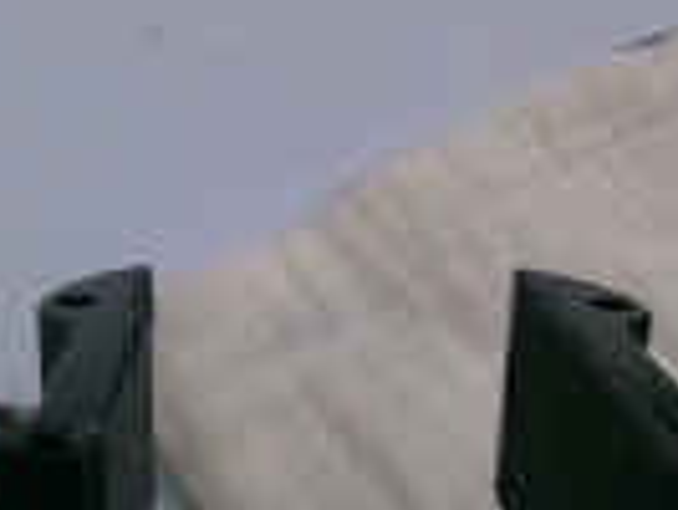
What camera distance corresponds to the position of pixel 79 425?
0.073 metres

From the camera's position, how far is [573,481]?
9.1 cm

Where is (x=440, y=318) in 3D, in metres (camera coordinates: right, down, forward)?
(0.015, 0.010, 0.169)

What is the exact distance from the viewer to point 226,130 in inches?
7.04

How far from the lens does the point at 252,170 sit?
0.175 m

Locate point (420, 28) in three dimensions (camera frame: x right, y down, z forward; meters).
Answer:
(0.014, -0.041, 0.207)

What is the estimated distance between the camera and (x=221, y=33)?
19.1cm

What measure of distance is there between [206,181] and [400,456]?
0.171 feet

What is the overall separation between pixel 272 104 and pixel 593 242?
0.057 meters

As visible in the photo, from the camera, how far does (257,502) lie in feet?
0.468

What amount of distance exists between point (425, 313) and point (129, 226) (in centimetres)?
4.6

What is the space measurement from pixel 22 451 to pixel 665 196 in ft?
0.492

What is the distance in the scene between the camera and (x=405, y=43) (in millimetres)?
203

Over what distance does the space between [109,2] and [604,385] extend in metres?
0.130

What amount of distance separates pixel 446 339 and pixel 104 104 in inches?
2.56

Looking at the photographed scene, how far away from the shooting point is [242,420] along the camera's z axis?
0.149 metres

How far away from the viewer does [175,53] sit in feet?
0.609

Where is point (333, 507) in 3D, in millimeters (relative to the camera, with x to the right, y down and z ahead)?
(-1, 33, 145)
